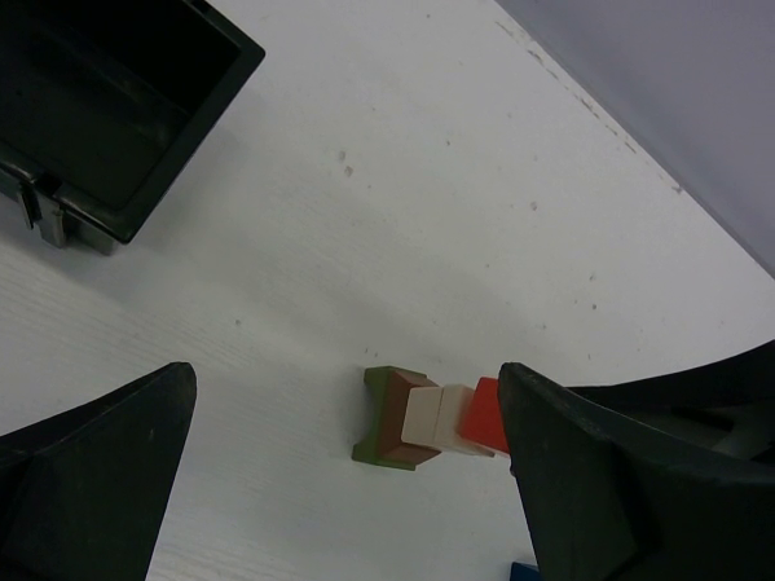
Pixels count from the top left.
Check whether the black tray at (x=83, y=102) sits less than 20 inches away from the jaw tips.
yes
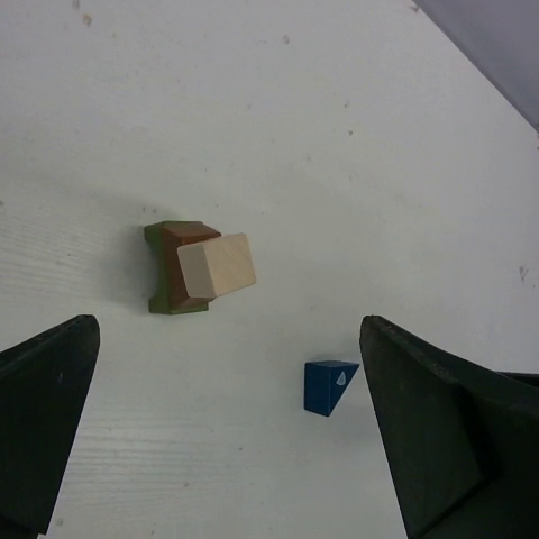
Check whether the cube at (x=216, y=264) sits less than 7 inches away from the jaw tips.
yes
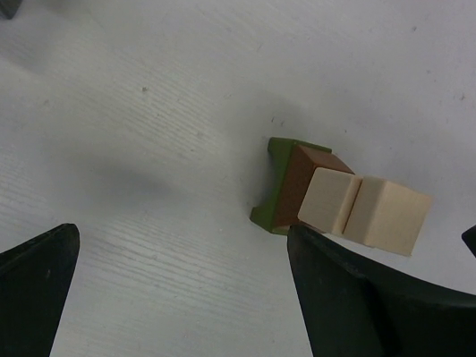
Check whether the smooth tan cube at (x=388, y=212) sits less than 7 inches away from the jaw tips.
yes
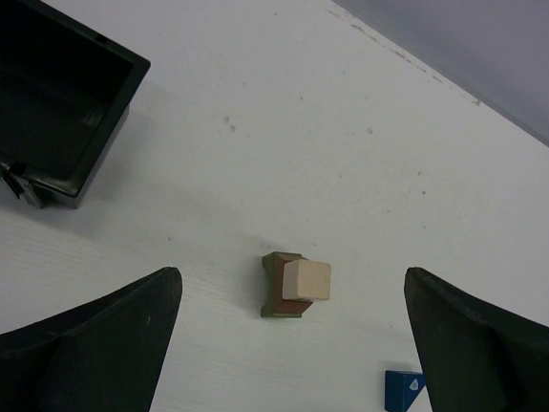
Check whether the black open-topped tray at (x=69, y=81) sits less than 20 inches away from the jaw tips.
yes
